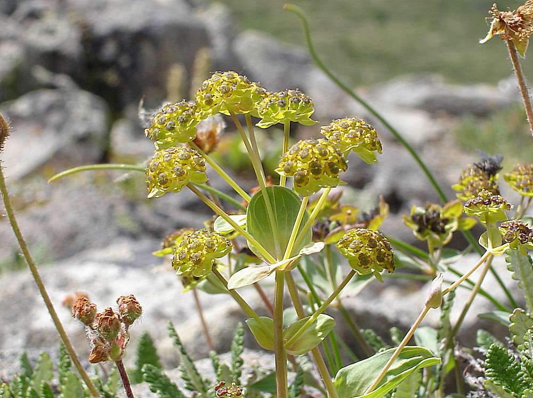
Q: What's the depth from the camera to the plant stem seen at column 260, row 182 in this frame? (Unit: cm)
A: approximately 15.9 centimetres
